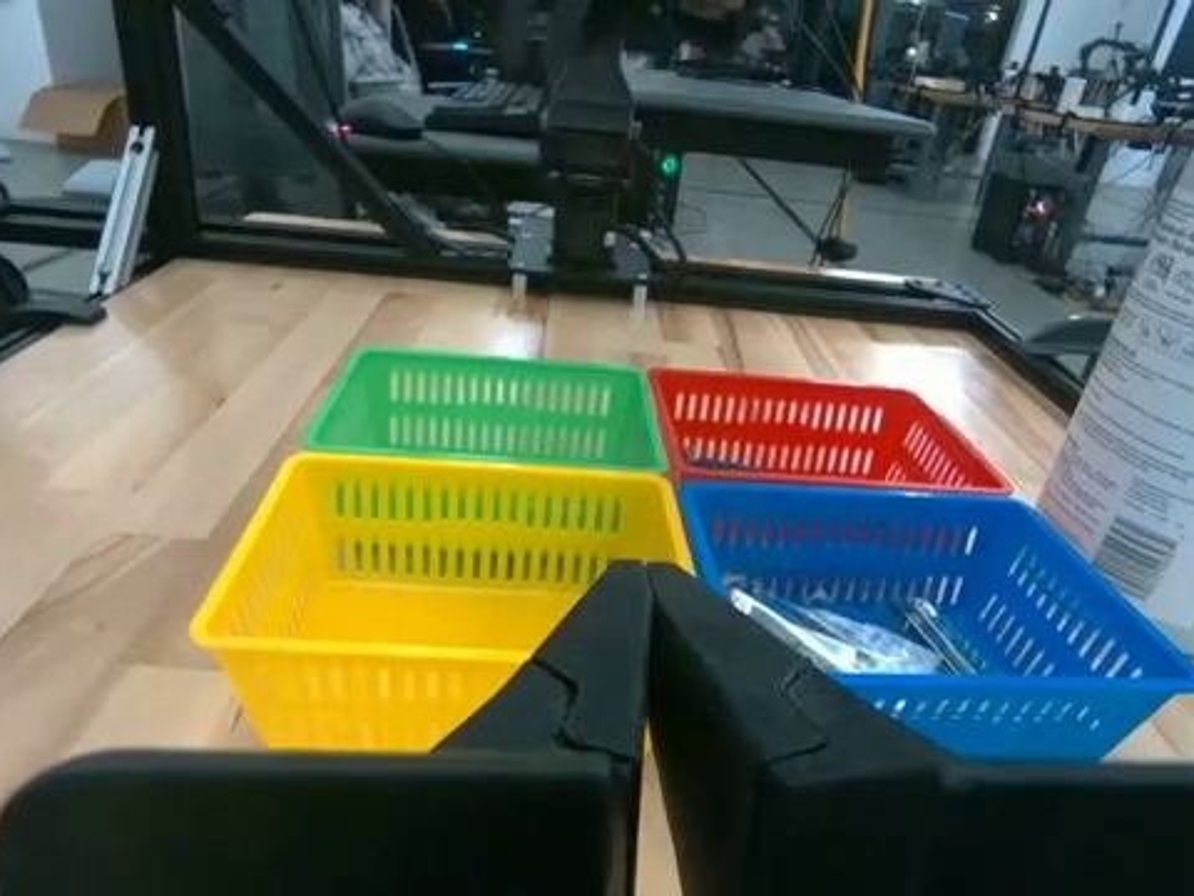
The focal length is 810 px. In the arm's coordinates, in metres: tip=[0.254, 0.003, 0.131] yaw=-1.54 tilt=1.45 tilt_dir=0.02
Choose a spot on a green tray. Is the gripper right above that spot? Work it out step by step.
Green tray: pixel (419, 401)
Spot straight below the gripper: below the picture
Offset right in the picture: about -0.088 m
Offset up in the picture: about 0.305 m
Picture right, in the arm's axes = (cos(yaw), sin(yaw)) = (cos(-1.54), sin(-1.54)) = (0.031, -1.000)
Picture up, in the arm's axes = (-sin(yaw), cos(yaw)) = (1.000, 0.031)
Move = offset right * picture right + offset up * picture up = -0.088 * (0.031, -1.000) + 0.305 * (1.000, 0.031) = (0.302, 0.097) m
New position = tip + move = (0.254, 0.003) + (0.302, 0.097) = (0.556, 0.100) m
Distance to move = sqrt(0.302^2 + 0.097^2) = 0.317 m
Lined up (within 0.02 m)? 0.317 >= 0.02, so no
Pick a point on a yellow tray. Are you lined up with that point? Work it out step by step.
Yellow tray: pixel (414, 563)
Spot straight below the gripper: below the picture
Offset right in the picture: about -0.068 m
Offset up in the picture: about 0.189 m
Picture right, in the arm's axes = (cos(yaw), sin(yaw)) = (cos(-1.54), sin(-1.54)) = (0.031, -1.000)
Picture up, in the arm's axes = (-sin(yaw), cos(yaw)) = (1.000, 0.031)
Move = offset right * picture right + offset up * picture up = -0.068 * (0.031, -1.000) + 0.189 * (1.000, 0.031) = (0.187, 0.074) m
New position = tip + move = (0.254, 0.003) + (0.187, 0.074) = (0.441, 0.077) m
Distance to move = sqrt(0.187^2 + 0.074^2) = 0.201 m
Lined up (within 0.02 m)? 0.201 >= 0.02, so no
